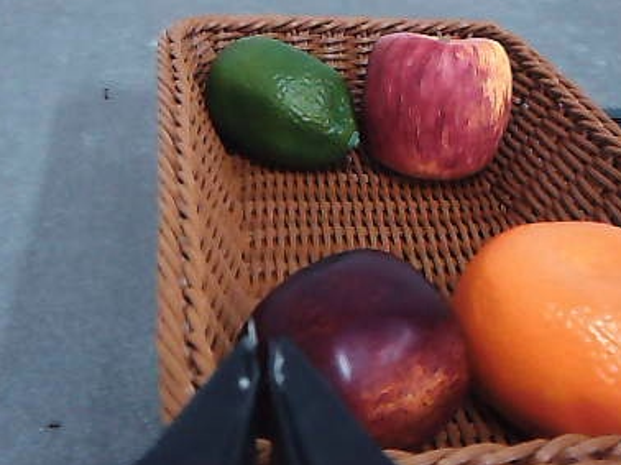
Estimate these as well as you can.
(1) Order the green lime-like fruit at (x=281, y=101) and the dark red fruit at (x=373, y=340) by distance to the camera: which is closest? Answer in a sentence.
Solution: In the comparison between the green lime-like fruit at (x=281, y=101) and the dark red fruit at (x=373, y=340), the closer to the camera is the dark red fruit.
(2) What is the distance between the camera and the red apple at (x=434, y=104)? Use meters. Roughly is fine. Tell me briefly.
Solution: The red apple at (x=434, y=104) sits 0.34 m from the camera.
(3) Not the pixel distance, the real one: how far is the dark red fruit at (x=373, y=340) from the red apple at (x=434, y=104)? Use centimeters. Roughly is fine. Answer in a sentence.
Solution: The straight-line distance between the dark red fruit at (x=373, y=340) and the red apple at (x=434, y=104) is 16 cm.
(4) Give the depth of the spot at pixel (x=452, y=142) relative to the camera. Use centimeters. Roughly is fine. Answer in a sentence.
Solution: From the lens, the spot at pixel (x=452, y=142) is about 34 cm away.
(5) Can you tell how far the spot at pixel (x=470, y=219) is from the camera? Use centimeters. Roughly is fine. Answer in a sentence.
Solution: The z-distance from the camera to the spot at pixel (x=470, y=219) is 36 cm.
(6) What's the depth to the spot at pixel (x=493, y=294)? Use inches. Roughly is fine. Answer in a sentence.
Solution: The spot at pixel (x=493, y=294) has a depth from the camera of 9 in.
